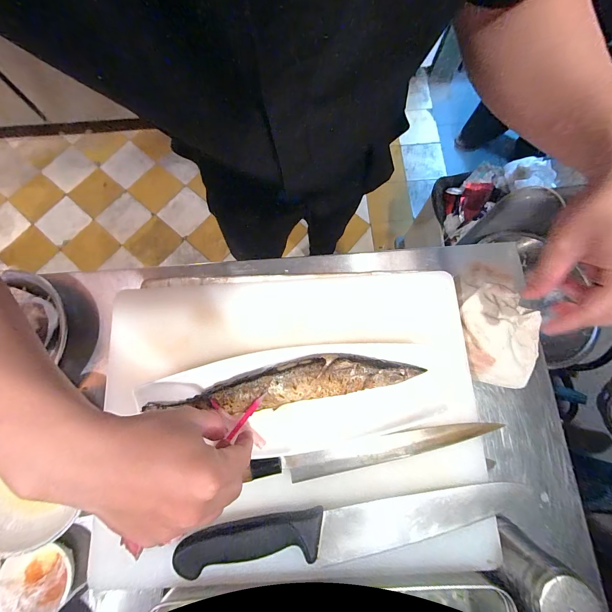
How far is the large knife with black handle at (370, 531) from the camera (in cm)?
26.7
